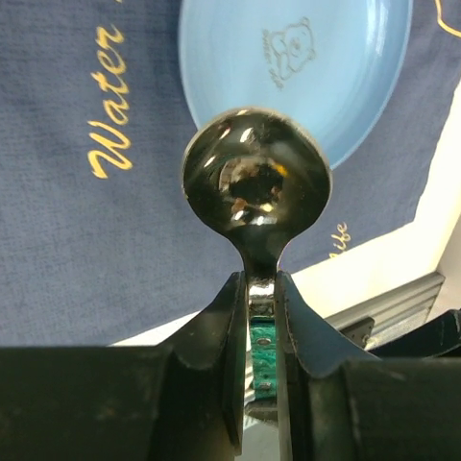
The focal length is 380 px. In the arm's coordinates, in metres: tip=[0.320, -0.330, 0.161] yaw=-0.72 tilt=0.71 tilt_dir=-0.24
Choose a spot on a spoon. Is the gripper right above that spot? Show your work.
Spoon: pixel (254, 183)
Spot straight below the gripper: (132, 169)
Offset right in the image ≈ -0.009 m (measured in the arm's xy plane; from this camera angle, the point appears right of the landing spot)
Offset up in the image ≈ 0.048 m (measured in the arm's xy plane; from this camera angle, the point appears below the landing spot)
Image right, in the arm's axes = (cos(yaw), sin(yaw)) = (cos(-0.72), sin(-0.72)) = (0.752, -0.659)
Image up, in the arm's axes = (-sin(yaw), cos(yaw)) = (0.659, 0.752)
Move = offset right · image right + offset up · image up = -0.009 · (0.752, -0.659) + 0.048 · (0.659, 0.752) = (0.025, 0.042) m
Goal = tip + move = (0.320, -0.330) + (0.025, 0.042) = (0.345, -0.288) m
Length of the move = √(0.025² + 0.042²) = 0.049 m
Lined up (within 0.02 m)? 0.049 ≥ 0.02, so no
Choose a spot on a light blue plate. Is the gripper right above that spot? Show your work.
Light blue plate: pixel (329, 58)
Spot straight below the gripper: (132, 169)
Offset right in the image ≈ 0.166 m
Offset up in the image ≈ 0.052 m
Image right, in the arm's axes = (cos(yaw), sin(yaw)) = (cos(-0.72), sin(-0.72)) = (0.752, -0.659)
Image up, in the arm's axes = (-sin(yaw), cos(yaw)) = (0.659, 0.752)
Move = offset right · image right + offset up · image up = 0.166 · (0.752, -0.659) + 0.052 · (0.659, 0.752) = (0.159, -0.070) m
Goal = tip + move = (0.320, -0.330) + (0.159, -0.070) = (0.479, -0.400) m
Length of the move = √(0.159² + (-0.070)²) = 0.174 m
Lined up (within 0.02 m)? 0.174 ≥ 0.02, so no
